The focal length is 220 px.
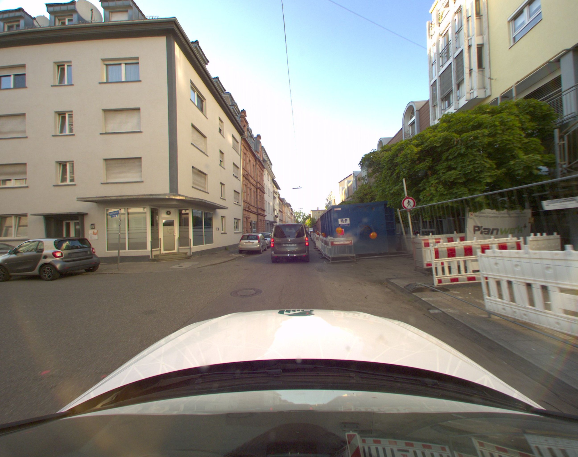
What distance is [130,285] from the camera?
21.0 ft

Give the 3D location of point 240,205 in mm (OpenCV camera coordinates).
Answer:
(-5638, -2310, 23066)

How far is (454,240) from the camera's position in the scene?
6.70 m

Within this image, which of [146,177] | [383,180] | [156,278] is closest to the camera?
[156,278]

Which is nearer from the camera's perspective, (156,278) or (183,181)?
(156,278)

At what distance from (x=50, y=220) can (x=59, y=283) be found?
25.6ft

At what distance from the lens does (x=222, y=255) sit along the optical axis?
13.9 metres

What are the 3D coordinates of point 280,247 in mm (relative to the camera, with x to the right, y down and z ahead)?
(-587, 906, 9873)

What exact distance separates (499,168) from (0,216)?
23.1 m

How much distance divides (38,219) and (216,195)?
978cm

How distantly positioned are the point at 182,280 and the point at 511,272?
25.4 feet

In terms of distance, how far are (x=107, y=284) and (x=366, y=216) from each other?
366 inches

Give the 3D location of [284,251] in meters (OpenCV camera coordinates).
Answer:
(-0.37, 1.10, 9.84)

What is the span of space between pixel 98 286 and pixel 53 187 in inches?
394

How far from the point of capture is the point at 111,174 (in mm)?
11992

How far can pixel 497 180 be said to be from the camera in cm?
600

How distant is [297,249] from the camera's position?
9835 millimetres

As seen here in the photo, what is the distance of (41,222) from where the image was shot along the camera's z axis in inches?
470

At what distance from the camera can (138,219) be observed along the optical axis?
11856mm

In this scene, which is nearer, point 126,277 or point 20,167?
point 126,277

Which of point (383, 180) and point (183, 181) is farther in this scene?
point (183, 181)

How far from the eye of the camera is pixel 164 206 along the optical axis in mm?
12803

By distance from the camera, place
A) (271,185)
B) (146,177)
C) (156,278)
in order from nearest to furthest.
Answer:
(156,278) → (146,177) → (271,185)
